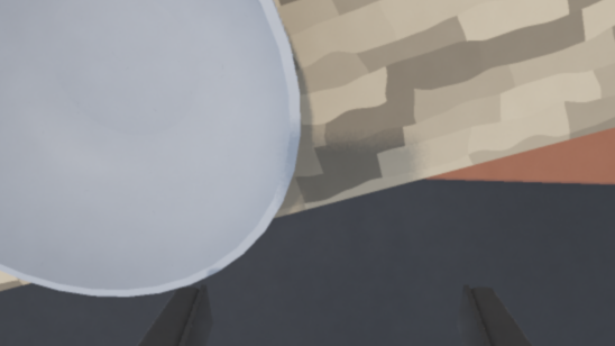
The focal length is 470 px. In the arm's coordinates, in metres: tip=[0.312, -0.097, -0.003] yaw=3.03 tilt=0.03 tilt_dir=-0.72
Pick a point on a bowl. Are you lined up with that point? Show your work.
Bowl: at (127, 106)
Where the gripper would land: (340, 173)
Error right in the image ≈ -0.084 m
Error up in the image ≈ 0.031 m
Image right, in the arm's axes = (cos(yaw), sin(yaw)) = (cos(3.03), sin(3.03)) = (-0.994, 0.111)
Image up, in the arm's axes = (-sin(yaw), cos(yaw)) = (-0.111, -0.994)
Move = error right * image right + error up * image up = -0.084 * (-0.994, 0.111) + 0.031 * (-0.111, -0.994) = (0.080, -0.040) m
Goal = tip + move = (0.312, -0.097) + (0.080, -0.040) = (0.392, -0.137) m
Length of the move = sqrt(0.080^2 + (-0.040)^2) = 0.089 m
Lined up (within 0.02 m)? 0.089 >= 0.02, so no
